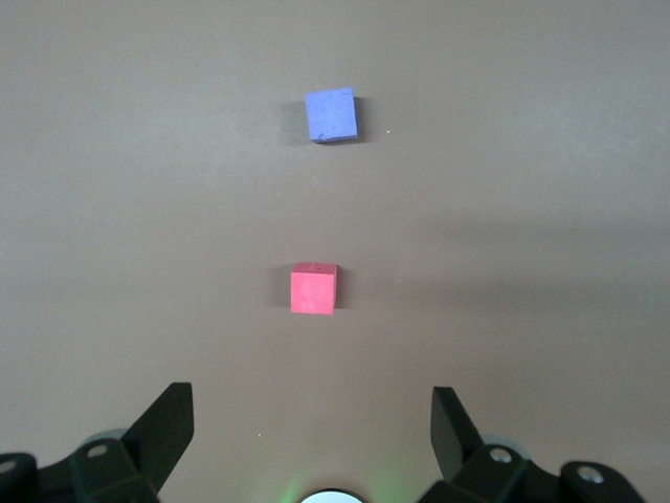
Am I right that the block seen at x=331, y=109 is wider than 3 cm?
yes
